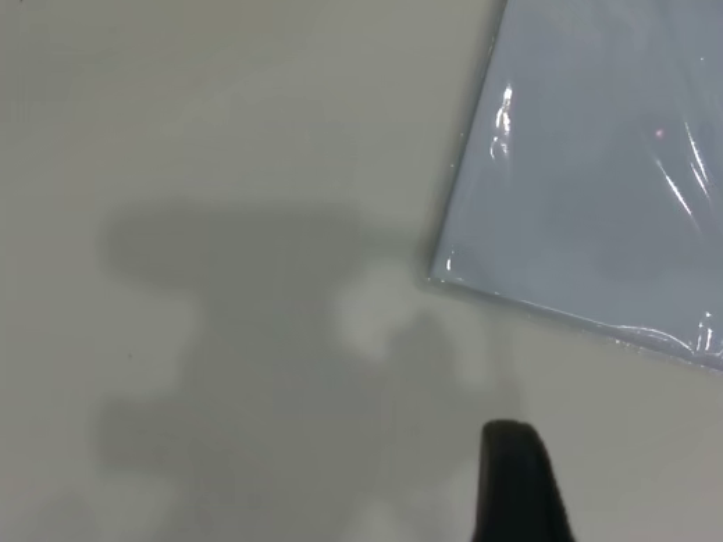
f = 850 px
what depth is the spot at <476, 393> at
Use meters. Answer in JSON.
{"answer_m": 0.332}
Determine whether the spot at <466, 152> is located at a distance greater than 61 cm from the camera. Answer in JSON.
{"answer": false}
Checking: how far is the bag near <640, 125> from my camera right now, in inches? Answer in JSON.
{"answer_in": 13.4}
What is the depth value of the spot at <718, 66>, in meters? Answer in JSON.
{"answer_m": 0.345}
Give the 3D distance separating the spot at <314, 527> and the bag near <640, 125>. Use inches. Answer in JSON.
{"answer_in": 8.0}
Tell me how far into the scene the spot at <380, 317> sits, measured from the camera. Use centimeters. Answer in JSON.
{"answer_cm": 33.0}
